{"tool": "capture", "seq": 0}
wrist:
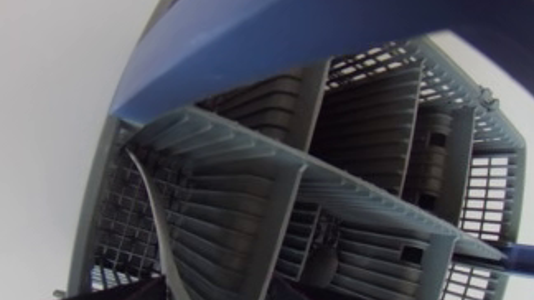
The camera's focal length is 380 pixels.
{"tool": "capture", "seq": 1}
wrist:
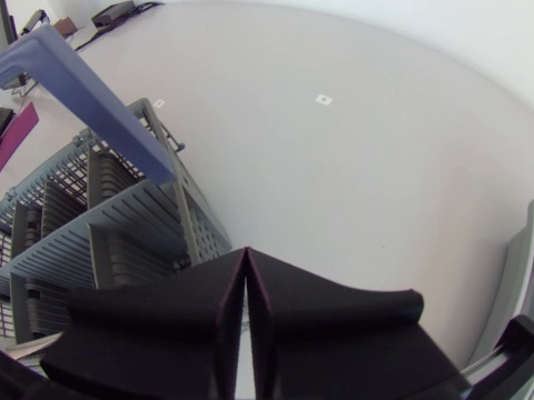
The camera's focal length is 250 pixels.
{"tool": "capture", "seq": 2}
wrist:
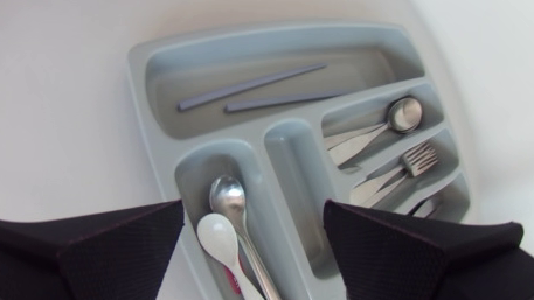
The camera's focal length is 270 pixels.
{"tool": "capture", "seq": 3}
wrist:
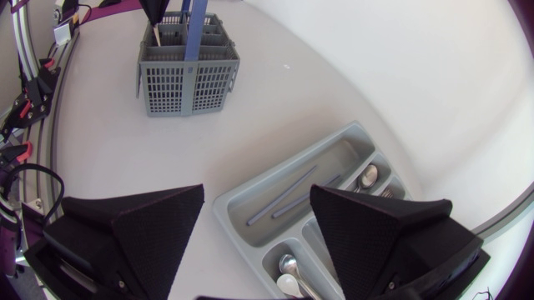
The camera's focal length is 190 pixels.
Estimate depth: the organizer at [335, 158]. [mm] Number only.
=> 381
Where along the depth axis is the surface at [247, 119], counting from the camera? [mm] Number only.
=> 365
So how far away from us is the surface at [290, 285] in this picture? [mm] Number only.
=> 200
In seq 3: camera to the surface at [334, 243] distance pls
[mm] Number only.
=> 75
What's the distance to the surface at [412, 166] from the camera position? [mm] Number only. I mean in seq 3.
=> 511
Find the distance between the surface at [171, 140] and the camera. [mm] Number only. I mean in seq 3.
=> 286
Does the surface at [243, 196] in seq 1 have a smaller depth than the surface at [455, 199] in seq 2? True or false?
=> True.
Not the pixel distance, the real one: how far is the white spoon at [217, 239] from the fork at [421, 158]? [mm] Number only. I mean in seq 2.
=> 281
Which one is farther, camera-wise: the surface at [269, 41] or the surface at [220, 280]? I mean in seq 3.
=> surface at [269, 41]
